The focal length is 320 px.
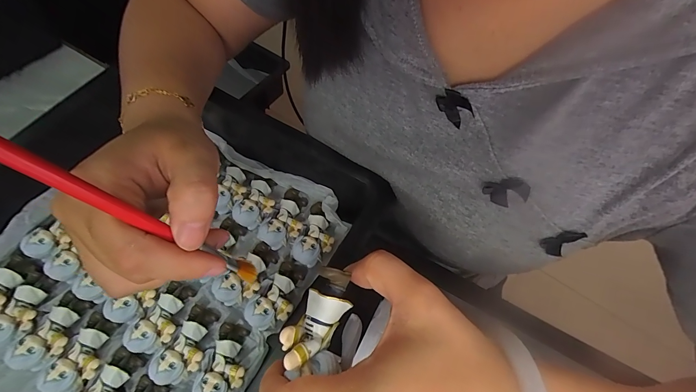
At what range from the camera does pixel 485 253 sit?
0.225m

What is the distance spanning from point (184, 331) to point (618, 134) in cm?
32.9

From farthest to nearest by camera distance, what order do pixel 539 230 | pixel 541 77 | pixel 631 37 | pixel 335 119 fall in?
pixel 335 119 > pixel 539 230 > pixel 541 77 > pixel 631 37

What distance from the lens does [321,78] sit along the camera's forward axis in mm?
263

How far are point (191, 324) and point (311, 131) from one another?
0.200 meters

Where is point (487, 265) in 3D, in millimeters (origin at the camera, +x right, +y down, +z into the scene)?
(100, 50, 234)

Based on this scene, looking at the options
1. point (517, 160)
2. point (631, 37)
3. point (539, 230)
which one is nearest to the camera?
point (631, 37)

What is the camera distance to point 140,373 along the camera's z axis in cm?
27.9

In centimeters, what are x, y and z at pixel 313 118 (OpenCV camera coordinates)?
(-3.1, -6.9, 28.9)

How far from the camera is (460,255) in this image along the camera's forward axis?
0.236m

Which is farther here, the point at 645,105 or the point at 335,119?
the point at 335,119

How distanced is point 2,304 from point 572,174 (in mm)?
450

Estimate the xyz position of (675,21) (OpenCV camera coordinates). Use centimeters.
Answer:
(12.3, -6.6, 12.2)

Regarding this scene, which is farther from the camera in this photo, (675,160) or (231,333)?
(231,333)

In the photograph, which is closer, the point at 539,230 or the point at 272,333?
the point at 539,230

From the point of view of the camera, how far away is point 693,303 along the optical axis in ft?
0.595

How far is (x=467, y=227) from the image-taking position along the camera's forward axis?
21.8 cm

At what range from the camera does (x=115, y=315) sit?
0.926 ft

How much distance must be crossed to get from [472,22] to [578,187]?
106 millimetres

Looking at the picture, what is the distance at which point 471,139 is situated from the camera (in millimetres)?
199

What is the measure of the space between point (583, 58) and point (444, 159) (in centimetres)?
8.7

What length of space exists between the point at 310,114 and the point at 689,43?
23.4 centimetres

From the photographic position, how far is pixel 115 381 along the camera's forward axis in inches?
10.45
